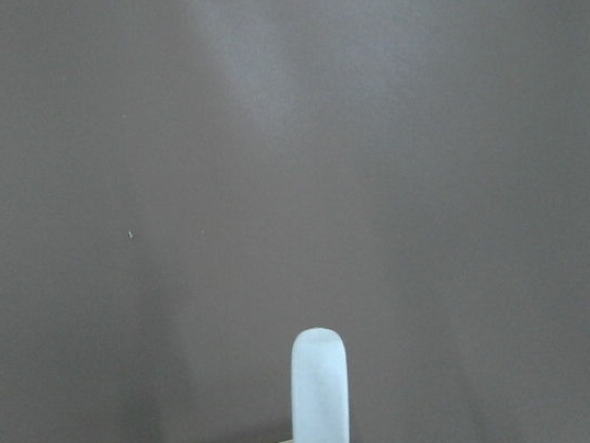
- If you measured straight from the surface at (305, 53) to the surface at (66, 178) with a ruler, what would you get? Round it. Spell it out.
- Six inches.
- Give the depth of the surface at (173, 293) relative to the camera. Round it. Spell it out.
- Ten inches.
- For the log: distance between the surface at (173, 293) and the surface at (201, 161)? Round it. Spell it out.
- Three inches.
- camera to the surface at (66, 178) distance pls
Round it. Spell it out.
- Eleven inches.
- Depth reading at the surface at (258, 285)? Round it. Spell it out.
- Eleven inches.
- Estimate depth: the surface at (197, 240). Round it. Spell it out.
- Eleven inches.
